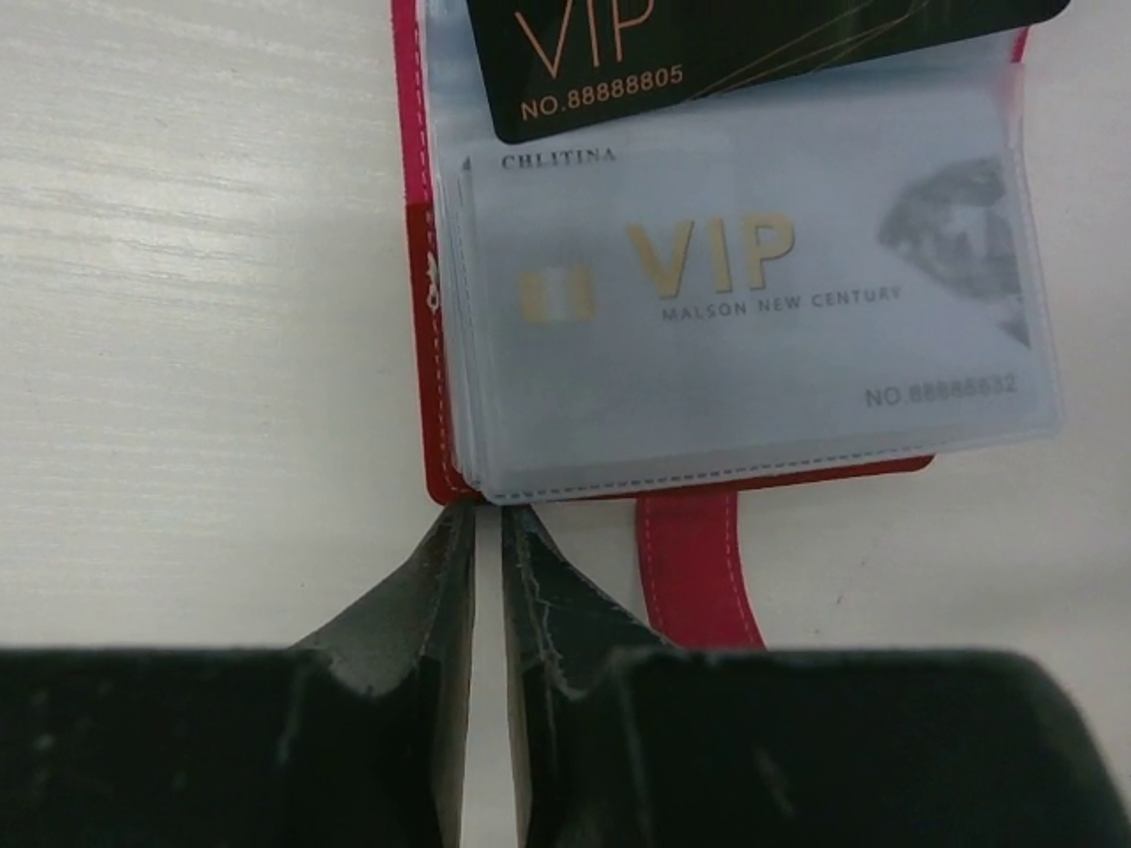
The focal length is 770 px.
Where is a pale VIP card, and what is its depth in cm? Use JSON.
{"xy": [755, 301], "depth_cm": 11.6}
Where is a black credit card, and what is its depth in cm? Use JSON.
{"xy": [589, 60], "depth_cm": 11.0}
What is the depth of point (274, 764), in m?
0.037
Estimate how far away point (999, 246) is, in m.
0.117
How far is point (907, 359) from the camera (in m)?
0.117
